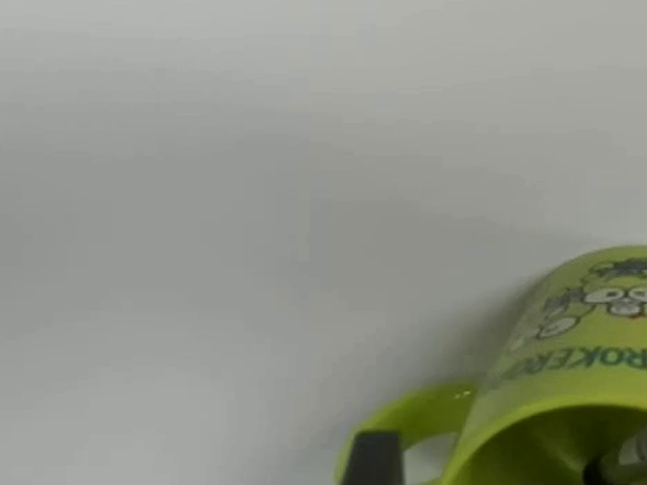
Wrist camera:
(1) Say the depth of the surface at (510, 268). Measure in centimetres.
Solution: The depth is 30.4 cm.
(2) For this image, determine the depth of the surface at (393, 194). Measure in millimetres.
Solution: It's 309 mm away.
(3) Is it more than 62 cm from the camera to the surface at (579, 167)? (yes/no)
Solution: no
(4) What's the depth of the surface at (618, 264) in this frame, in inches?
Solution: The depth is 10.8 in.
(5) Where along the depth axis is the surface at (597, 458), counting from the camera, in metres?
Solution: That's 0.282 m.
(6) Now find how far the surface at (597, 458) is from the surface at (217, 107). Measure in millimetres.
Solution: Straight line: 154 mm.
